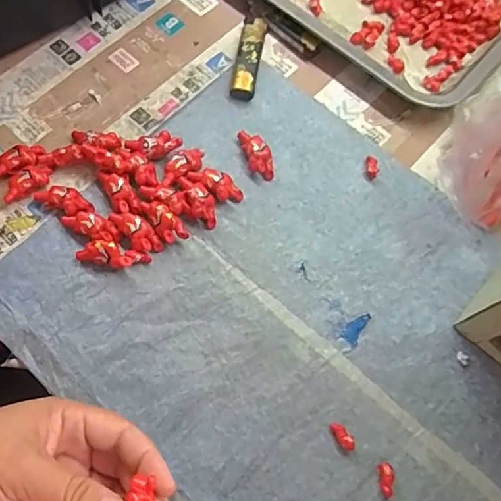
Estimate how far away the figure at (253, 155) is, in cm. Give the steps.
Edge pixels: (246, 131), (266, 181)
Actual size ≈ 4.1 cm
Size in pixels = √((266 - 246)² + (181 - 131)²) = 54 px
Focal length ≈ 500 px
Depth = focal length × actual size / size in pixels = 500 × 4.1 / 54 = 38.0 cm
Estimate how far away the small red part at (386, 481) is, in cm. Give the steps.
Edge pixels: (384, 461), (389, 500)
Actual size ≈ 2.4 cm
Size in pixels = √((389 - 384)² + (500 - 461)²) = 39 px
Depth = focal length × actual size / size in pixels = 500 × 2.4 / 39 = 30.8 cm
